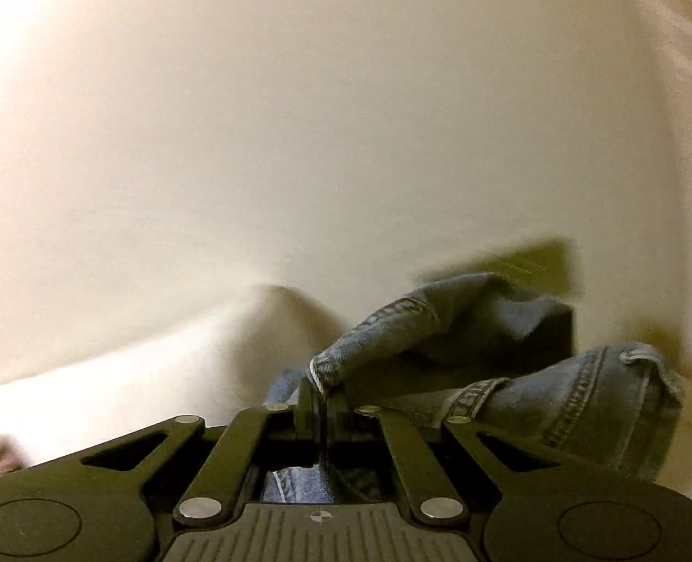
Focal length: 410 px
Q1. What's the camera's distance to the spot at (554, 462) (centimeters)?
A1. roughly 6.7 cm

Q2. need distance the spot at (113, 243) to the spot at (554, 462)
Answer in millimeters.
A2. roughly 643 mm

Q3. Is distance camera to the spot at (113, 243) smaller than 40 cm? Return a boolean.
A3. false

